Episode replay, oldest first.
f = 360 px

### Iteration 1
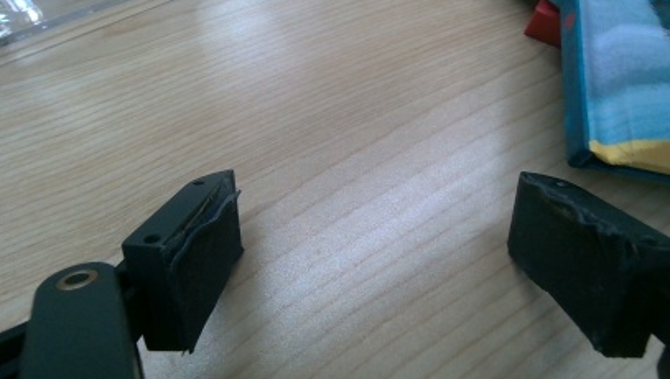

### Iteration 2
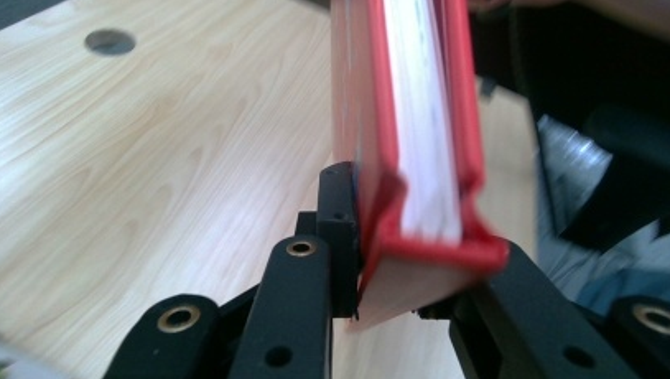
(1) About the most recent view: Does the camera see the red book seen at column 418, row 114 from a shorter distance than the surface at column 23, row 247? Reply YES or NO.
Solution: YES

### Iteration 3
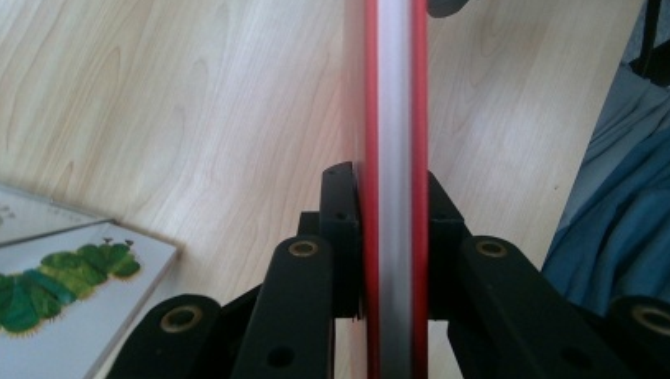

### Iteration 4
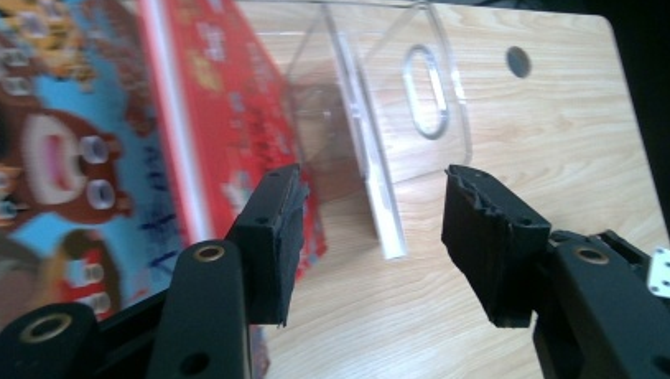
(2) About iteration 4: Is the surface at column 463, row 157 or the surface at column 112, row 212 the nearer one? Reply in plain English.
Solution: Between the surface at column 463, row 157 and the surface at column 112, row 212, the lens is nearest to the surface at column 112, row 212.
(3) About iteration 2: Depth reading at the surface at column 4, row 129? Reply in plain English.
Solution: The distance from the camera to the surface at column 4, row 129 comes out to 307 mm.
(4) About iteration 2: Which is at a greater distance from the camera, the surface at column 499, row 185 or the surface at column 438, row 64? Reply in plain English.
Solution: Of the pair the surface at column 499, row 185 and the surface at column 438, row 64, the one farther out is the surface at column 499, row 185.
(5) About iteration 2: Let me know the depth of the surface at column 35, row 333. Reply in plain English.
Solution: The depth of the surface at column 35, row 333 is 229 mm.
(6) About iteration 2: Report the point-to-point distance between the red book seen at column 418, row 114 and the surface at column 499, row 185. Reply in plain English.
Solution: The red book seen at column 418, row 114 and the surface at column 499, row 185 are 398 mm apart.
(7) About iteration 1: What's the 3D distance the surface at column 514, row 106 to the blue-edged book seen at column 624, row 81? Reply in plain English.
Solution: The distance of the surface at column 514, row 106 from the blue-edged book seen at column 624, row 81 is about 35 mm.
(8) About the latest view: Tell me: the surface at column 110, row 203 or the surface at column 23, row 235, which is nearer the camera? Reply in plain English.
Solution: Between the surface at column 110, row 203 and the surface at column 23, row 235, the one closer to the camera is the surface at column 23, row 235.
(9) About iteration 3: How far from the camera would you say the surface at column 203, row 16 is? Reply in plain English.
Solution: Measured from the camera, the surface at column 203, row 16 is 292 mm away.
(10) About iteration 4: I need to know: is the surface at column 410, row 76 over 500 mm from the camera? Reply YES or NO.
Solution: NO
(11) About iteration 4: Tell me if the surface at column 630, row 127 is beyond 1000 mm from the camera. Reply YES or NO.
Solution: NO
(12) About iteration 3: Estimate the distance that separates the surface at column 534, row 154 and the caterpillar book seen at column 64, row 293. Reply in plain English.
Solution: As the crow flies, the surface at column 534, row 154 to the caterpillar book seen at column 64, row 293 is 377 mm.
